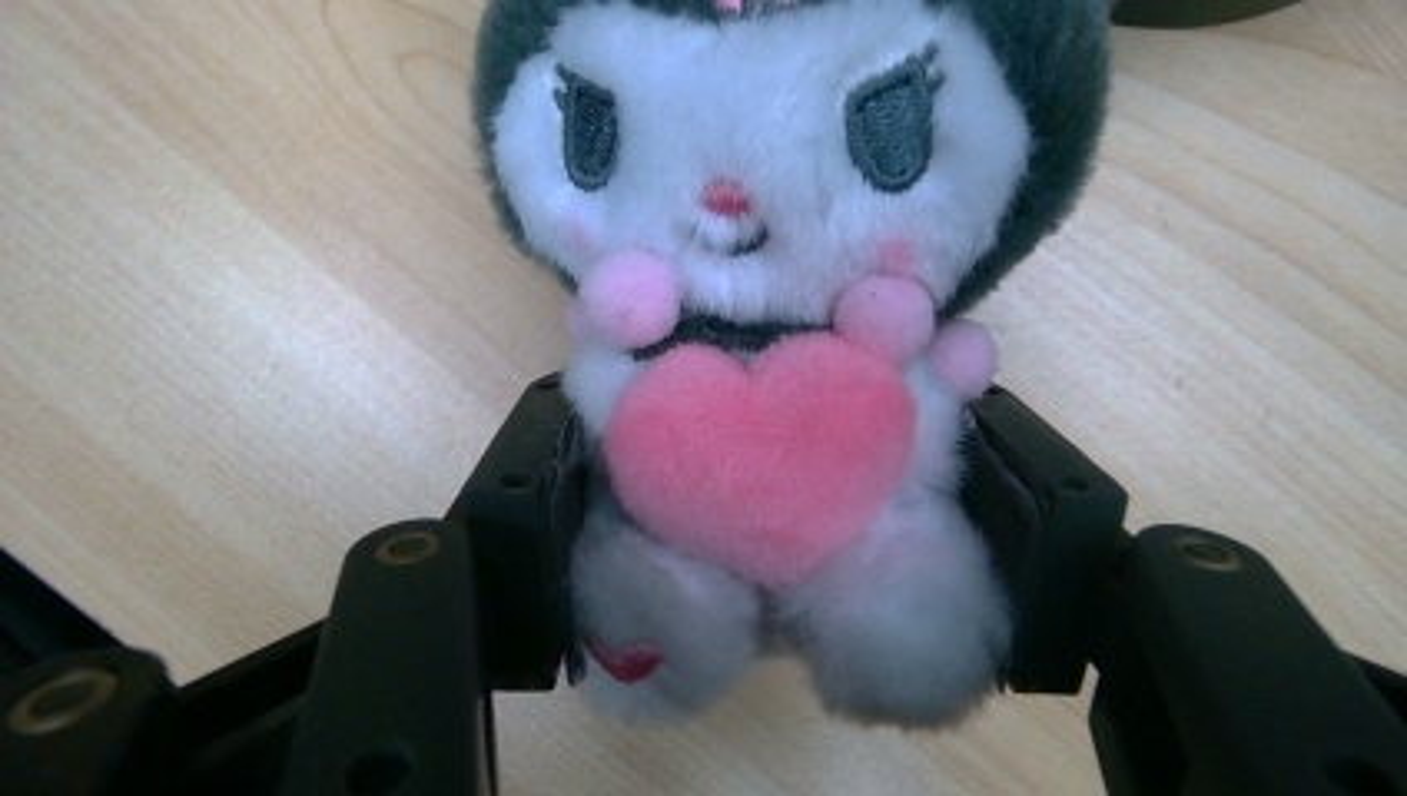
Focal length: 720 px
* **gripper opening for the pink felt heart located at x=758, y=449:** 23 mm
* **point-to-point distance the pink felt heart located at x=758, y=449–the plush toy located at x=784, y=167:** 23 mm
